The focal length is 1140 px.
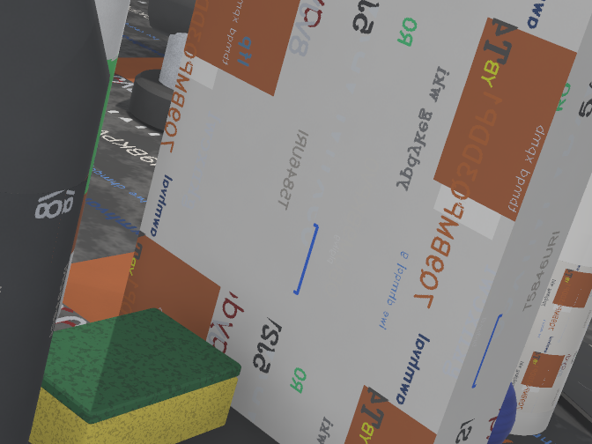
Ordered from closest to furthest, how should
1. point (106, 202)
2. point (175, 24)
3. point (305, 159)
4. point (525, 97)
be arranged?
point (525, 97) < point (305, 159) < point (106, 202) < point (175, 24)

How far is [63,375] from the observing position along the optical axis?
0.500m

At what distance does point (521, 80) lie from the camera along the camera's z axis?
18.05 inches

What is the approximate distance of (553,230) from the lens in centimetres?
49.6

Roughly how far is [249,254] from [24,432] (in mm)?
170

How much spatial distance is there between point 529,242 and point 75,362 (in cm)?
20.8

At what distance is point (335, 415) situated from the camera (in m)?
0.538

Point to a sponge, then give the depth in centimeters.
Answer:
(132, 383), 50.9 centimeters

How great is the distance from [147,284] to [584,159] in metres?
0.251

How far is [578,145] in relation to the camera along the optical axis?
0.477 meters

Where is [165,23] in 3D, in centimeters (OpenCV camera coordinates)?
(-11.1, -16.9, 97.1)

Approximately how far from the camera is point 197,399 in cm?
53.4

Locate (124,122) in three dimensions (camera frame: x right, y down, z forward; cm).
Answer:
(-14.7, -8.5, 97.8)

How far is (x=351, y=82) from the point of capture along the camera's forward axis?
0.515 metres

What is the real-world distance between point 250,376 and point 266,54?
0.527 ft

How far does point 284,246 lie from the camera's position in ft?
1.807

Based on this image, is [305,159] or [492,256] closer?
[492,256]

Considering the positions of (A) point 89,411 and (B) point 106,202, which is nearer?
(A) point 89,411
